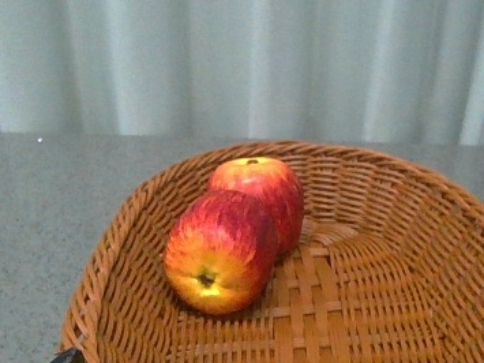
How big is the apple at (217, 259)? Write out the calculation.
Real size ≈ 7.6 cm
Opposite edges: (205, 311), (235, 191)
Apparent size = √((235 - 205)² + (311 - 191)²) = 124 px
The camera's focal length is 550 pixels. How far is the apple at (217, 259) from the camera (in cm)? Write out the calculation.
Depth = focal length × real size / apparent size = 550 × 7.6 / 124 = 33.7 cm
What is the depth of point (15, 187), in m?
0.532
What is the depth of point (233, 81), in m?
0.658
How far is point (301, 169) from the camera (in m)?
0.450
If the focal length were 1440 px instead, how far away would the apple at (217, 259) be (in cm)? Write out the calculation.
Depth = focal length × real size / apparent size = 1440 × 7.6 / 124 = 88.3 cm
